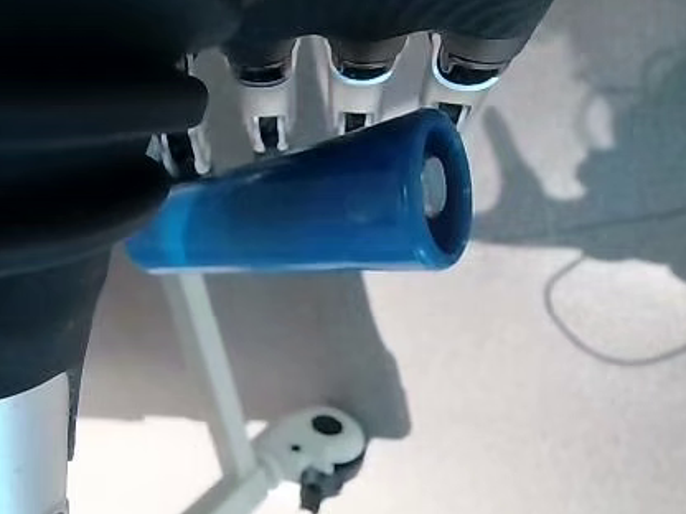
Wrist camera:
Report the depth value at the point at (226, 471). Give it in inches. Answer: I'd say 21.7 in.
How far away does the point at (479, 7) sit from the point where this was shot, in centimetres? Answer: 10.4 cm or so.
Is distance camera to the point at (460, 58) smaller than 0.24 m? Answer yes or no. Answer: Yes.
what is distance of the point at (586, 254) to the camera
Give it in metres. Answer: Somewhere near 0.420 m.
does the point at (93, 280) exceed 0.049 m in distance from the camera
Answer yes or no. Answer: Yes.
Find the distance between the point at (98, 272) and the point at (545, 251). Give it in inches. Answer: About 16.1 in, straight-line.
